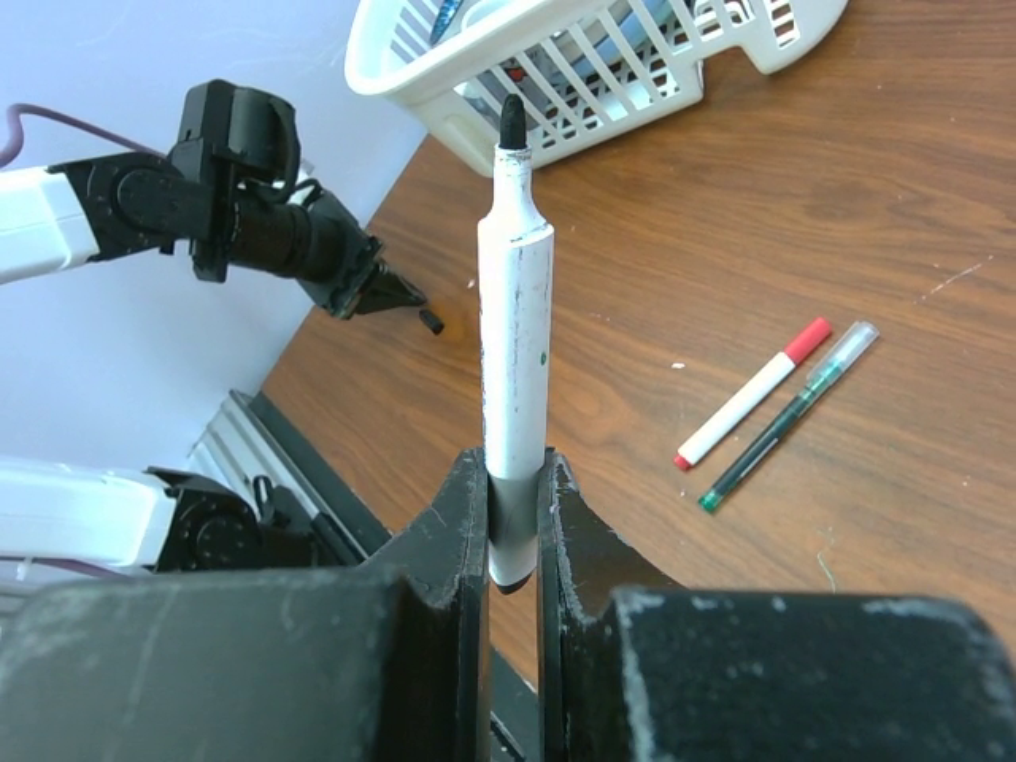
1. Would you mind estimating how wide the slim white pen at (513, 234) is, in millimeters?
12 millimeters
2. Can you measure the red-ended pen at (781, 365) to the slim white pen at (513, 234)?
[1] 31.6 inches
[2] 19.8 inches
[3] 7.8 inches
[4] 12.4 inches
[4] 12.4 inches
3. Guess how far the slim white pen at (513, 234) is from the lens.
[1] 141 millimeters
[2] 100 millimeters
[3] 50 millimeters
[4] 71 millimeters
[2] 100 millimeters
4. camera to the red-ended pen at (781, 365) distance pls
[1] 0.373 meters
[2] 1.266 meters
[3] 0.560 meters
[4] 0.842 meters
[1] 0.373 meters
